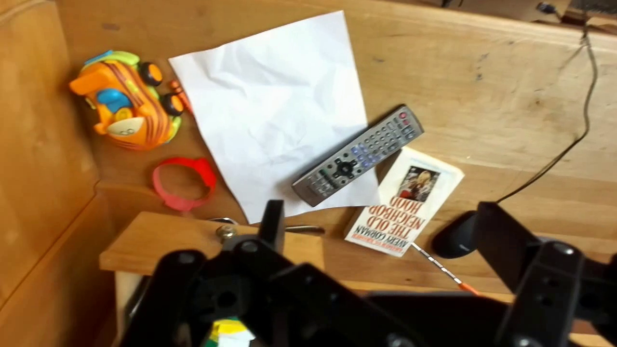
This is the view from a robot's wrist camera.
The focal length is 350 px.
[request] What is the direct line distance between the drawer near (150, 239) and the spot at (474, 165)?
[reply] 43.3 centimeters
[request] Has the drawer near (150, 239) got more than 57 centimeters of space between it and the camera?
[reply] No
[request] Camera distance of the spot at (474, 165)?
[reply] 50.9 centimeters
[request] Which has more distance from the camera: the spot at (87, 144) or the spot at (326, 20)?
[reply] The spot at (87, 144)
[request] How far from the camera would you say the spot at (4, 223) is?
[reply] 35.2 centimeters
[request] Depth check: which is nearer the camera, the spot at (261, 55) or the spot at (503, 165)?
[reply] The spot at (261, 55)
